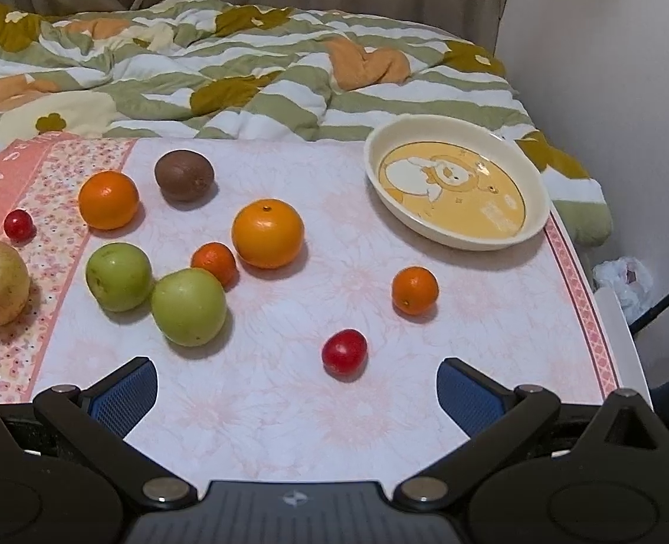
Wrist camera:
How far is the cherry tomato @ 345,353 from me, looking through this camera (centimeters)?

29.9 cm.

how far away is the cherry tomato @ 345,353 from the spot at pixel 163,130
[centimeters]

65.9 cm.

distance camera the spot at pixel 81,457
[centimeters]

6.3 cm.

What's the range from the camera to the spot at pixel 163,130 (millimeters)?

765 mm.

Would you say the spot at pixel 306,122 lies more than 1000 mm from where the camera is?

Nope.

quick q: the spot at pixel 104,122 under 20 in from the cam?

Nope.

